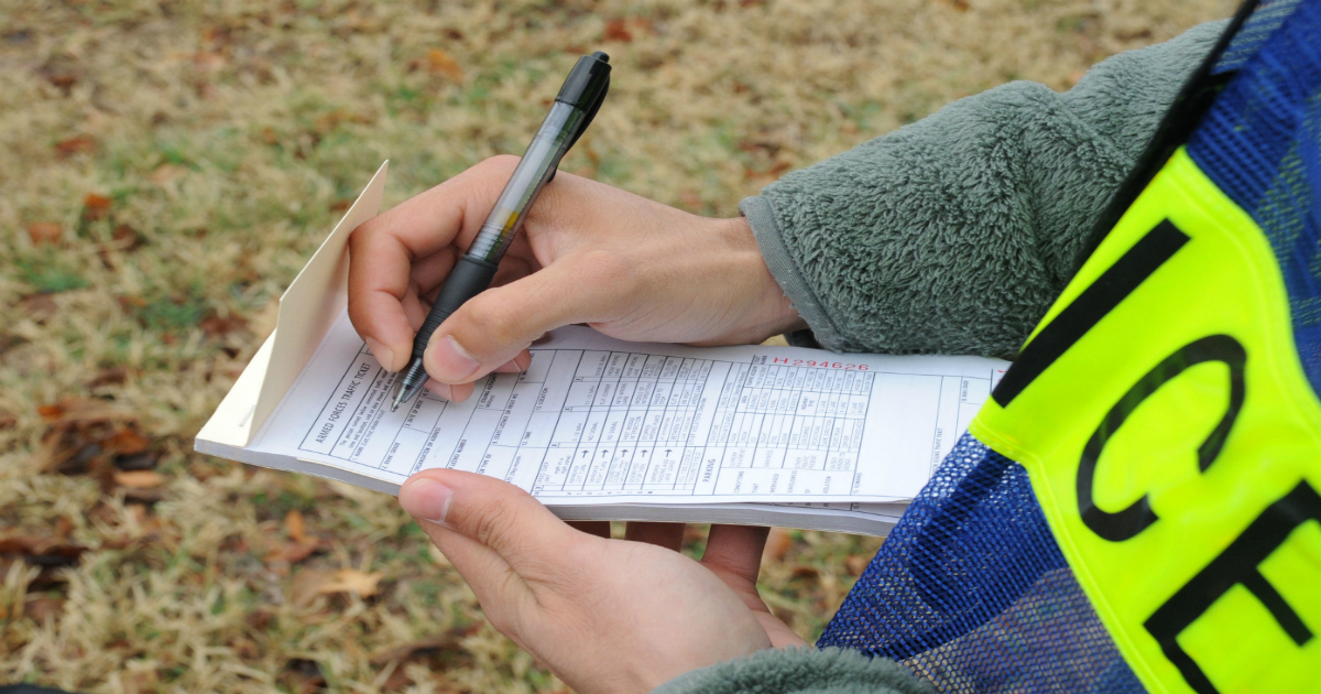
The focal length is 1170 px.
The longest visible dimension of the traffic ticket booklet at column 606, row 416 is 22.4 cm.
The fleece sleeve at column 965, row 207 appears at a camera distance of 37.2 cm.
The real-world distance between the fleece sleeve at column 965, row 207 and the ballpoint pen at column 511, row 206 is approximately 14.8 cm.
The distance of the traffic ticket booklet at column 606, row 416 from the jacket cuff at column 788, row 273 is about 7.9 cm.
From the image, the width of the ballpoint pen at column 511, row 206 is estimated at 1.0 cm.
